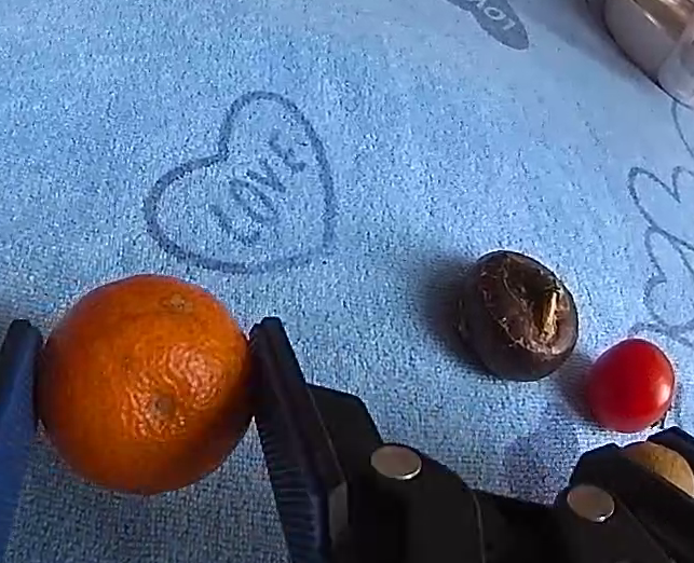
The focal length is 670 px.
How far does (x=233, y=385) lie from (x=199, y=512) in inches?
1.77

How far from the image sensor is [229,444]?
4.52 inches

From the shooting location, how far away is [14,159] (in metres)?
0.173

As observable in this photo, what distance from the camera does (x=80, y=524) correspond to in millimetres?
126

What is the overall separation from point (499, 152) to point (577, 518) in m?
0.211

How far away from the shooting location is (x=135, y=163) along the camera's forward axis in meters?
0.191

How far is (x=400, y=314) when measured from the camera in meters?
0.199

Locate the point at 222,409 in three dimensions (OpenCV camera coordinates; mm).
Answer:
(-20, 22, 110)

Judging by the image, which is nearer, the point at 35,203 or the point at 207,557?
the point at 207,557

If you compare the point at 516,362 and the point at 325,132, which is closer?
the point at 516,362

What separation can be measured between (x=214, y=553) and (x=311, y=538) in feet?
0.208

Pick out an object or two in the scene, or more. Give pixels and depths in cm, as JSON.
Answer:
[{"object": "orange", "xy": [146, 380], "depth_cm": 10.2}, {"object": "cherry tomato", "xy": [628, 385], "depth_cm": 19.2}, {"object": "dark brown fruit", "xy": [520, 315], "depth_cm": 18.8}]

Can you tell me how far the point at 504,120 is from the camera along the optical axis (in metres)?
0.289

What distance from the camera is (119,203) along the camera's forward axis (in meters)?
0.180

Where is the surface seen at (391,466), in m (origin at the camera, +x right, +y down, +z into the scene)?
(0.007, 0.025, 0.087)

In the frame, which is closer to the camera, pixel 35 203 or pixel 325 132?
pixel 35 203

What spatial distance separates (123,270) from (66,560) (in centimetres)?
7.9

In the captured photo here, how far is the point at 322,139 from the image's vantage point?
0.231m
